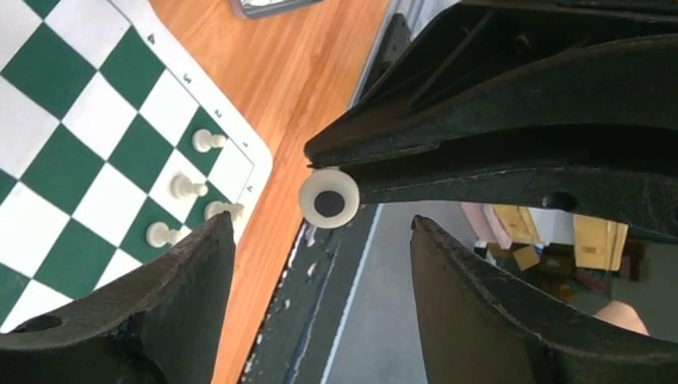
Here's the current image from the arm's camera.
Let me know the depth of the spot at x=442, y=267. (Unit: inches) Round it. The camera is 4 in from the spot at x=442, y=267.
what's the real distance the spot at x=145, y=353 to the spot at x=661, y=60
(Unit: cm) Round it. About 12 cm, straight-line.
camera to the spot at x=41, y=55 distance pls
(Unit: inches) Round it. The camera is 10 in from the spot at x=41, y=55.
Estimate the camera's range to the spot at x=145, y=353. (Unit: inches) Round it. I'd say 3 in.
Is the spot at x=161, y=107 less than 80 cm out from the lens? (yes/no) Yes
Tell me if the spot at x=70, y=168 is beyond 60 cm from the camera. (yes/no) No
